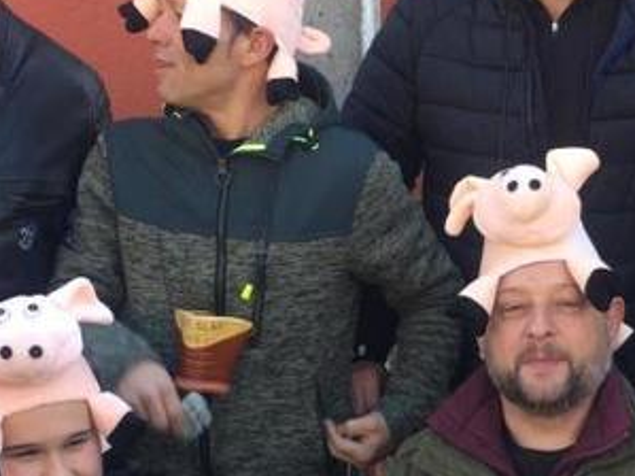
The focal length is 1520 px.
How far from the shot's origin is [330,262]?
306 centimetres

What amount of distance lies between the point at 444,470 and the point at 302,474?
40 cm

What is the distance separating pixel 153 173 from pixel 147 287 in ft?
0.75

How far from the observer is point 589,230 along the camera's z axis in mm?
3299

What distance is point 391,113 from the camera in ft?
11.2

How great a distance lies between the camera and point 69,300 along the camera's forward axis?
286 cm

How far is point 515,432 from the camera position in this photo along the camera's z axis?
286 centimetres

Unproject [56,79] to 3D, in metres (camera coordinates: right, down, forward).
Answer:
(-0.53, -0.32, 3.27)

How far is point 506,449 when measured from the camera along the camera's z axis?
2.83 m

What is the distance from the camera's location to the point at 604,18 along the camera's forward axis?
10.9ft

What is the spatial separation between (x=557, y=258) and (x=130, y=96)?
321 centimetres

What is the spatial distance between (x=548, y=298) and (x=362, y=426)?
1.63 ft

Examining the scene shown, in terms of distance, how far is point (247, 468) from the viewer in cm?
308

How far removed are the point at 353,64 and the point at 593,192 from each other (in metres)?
1.21

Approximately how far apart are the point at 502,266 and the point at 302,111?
581mm

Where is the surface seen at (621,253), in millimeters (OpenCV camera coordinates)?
(668, 33, 3307)

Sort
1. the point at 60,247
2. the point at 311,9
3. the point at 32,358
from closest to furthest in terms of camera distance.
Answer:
the point at 32,358 → the point at 60,247 → the point at 311,9

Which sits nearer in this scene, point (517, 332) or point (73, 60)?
point (517, 332)

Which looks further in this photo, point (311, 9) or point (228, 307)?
point (311, 9)

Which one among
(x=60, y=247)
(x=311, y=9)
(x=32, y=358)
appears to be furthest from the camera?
(x=311, y=9)

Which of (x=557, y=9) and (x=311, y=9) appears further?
(x=311, y=9)

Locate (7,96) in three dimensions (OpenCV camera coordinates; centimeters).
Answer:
(-61, -28, 320)

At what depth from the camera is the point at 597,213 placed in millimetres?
3293
